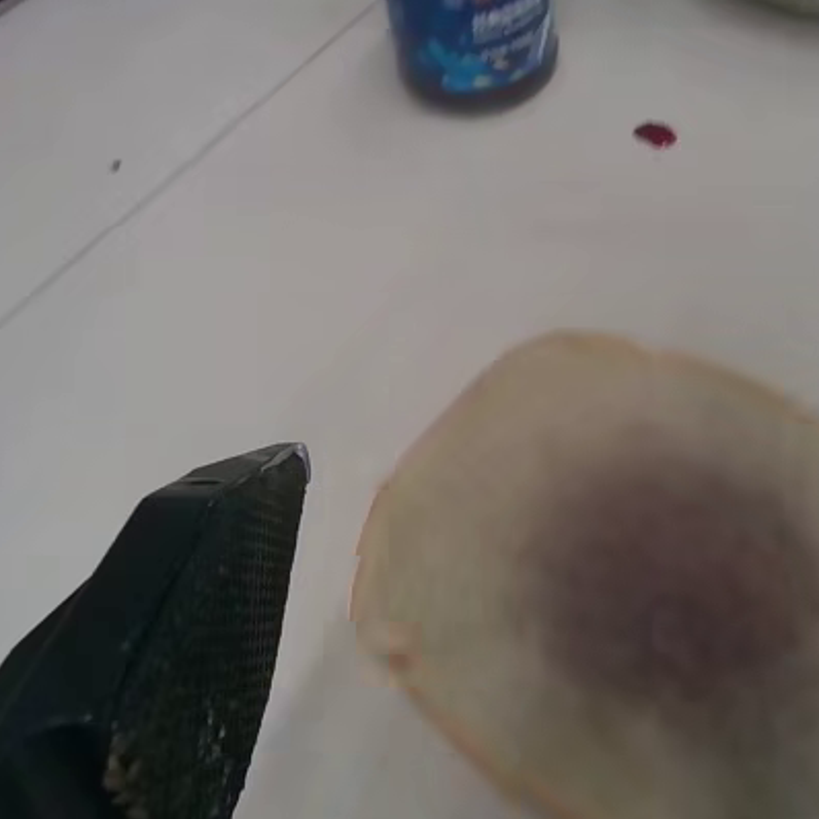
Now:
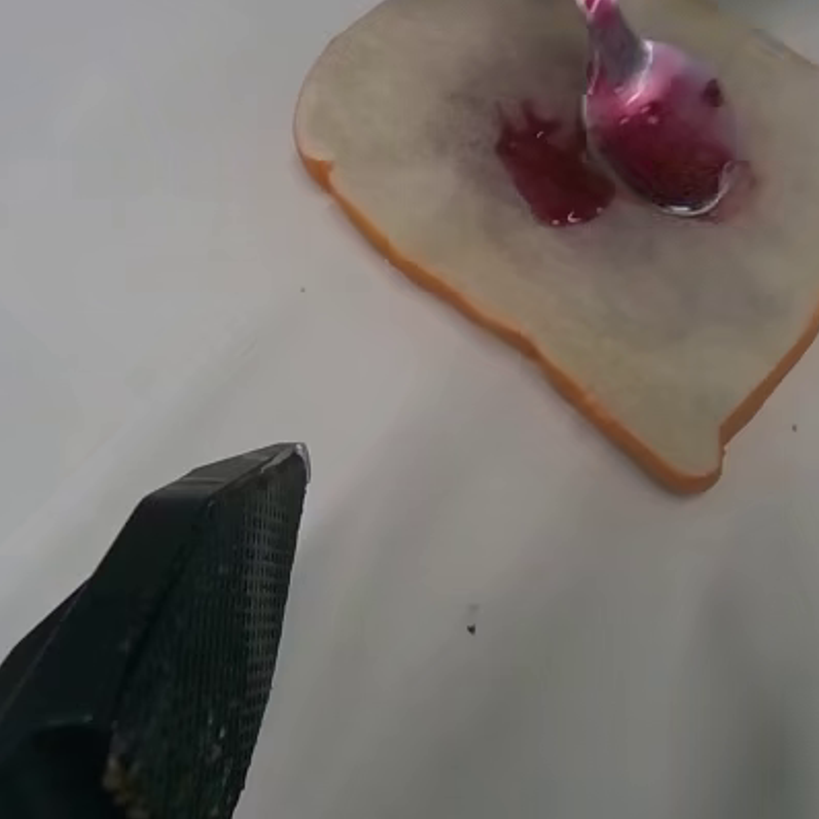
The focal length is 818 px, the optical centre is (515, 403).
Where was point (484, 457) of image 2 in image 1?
out of view
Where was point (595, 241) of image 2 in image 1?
[708, 739]
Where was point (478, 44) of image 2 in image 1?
[535, 480]
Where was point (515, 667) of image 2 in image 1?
out of view
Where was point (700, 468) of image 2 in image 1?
out of view
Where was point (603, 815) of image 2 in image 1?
out of view
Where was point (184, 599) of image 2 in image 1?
on the gripper
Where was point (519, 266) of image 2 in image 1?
[632, 782]
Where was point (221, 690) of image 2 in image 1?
on the gripper
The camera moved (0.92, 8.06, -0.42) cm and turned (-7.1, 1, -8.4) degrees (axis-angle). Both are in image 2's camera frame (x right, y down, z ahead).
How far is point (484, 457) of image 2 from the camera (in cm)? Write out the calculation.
Same point in image 1: out of view, so can't triangulate
Estimated depth ≈ 15.3 cm
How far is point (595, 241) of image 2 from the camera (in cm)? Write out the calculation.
Same point in image 1: (708, 739)
Lens distortion: small
Without the rotation = (708, 739) rotated by (7.1, -1, 8.4) degrees = (644, 647)
Parallax in y = 647 - 241 = 406 px
Pixels from centre = 647 - 403 = 244 px
Depth = (focal length × move down - pixels from centre × move ahead) / parallax = (818 × 8.06 - 244 × (-0.42)) / 406 = (6593.08 - (-102.48)) / 406 = 6695.56 / 406 = 16.5 cm
